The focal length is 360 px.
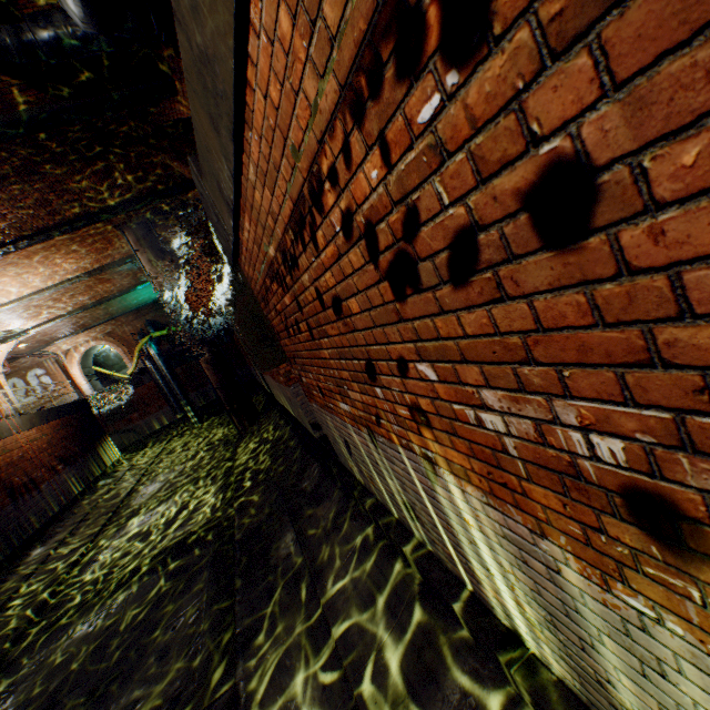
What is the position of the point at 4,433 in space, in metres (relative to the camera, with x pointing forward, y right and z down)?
(14.13, -13.93, 3.11)

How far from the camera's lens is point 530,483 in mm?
1304

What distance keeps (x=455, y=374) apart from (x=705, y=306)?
2.75 ft

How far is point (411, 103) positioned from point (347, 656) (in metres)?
4.22

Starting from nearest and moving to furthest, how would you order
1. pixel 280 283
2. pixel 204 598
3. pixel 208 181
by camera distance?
pixel 280 283
pixel 208 181
pixel 204 598

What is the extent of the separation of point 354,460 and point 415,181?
415 centimetres

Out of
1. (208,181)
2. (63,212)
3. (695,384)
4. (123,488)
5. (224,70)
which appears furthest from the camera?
(123,488)

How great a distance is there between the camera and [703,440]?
2.29 feet

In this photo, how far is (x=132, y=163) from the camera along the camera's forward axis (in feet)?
35.7

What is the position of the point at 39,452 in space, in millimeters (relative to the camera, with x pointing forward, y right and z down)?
(15609, -13878, 4268)

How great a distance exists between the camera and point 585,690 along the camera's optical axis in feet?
5.91

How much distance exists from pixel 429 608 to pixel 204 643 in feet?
12.7

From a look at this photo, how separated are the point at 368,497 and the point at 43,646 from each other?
25.7 ft

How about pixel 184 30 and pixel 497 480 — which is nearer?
pixel 497 480

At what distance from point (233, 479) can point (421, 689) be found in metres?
9.33

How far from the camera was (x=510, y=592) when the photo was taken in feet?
6.70

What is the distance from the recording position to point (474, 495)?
1.81m

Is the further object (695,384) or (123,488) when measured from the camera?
(123,488)

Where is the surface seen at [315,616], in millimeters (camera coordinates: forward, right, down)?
(4086, -453, 3007)

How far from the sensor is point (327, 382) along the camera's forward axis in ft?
12.1

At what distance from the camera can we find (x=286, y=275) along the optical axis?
9.77ft

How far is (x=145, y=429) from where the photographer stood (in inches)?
1100

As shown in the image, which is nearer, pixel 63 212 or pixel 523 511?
pixel 523 511
